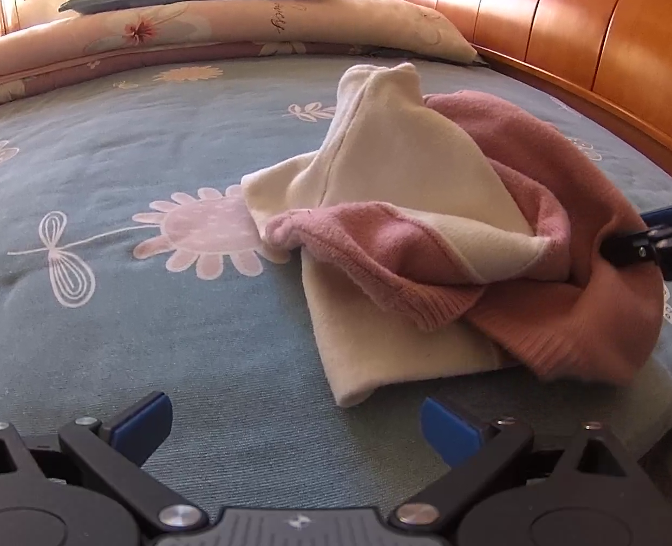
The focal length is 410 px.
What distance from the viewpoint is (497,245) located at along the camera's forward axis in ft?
0.630

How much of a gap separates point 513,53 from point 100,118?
110.6 centimetres

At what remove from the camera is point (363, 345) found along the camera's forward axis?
203 mm

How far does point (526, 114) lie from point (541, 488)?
0.767ft

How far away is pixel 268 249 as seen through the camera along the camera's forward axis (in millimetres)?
291

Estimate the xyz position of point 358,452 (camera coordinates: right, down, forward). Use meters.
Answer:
(0.012, 0.086, 0.182)

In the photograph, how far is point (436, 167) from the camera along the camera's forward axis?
0.232 m

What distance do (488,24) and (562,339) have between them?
1.285 metres

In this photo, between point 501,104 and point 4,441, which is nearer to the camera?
point 4,441

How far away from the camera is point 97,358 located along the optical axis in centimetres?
20.0

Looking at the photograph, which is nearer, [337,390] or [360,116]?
[337,390]

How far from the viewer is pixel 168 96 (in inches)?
23.29

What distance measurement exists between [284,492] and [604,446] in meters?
0.138

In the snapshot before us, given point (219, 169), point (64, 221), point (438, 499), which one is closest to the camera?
point (438, 499)

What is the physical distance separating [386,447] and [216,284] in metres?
0.150

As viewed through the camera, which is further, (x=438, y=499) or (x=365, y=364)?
(x=365, y=364)

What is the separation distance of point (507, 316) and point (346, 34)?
966 millimetres

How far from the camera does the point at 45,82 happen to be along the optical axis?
72.1cm

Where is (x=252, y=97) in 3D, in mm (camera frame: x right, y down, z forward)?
(-127, -279, 588)

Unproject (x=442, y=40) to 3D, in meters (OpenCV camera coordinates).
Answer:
(0.314, -0.665, 0.990)

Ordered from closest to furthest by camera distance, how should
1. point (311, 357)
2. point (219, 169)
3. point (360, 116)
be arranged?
point (311, 357) → point (360, 116) → point (219, 169)

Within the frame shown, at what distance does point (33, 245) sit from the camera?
0.883 ft

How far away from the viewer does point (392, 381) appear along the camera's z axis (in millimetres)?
192
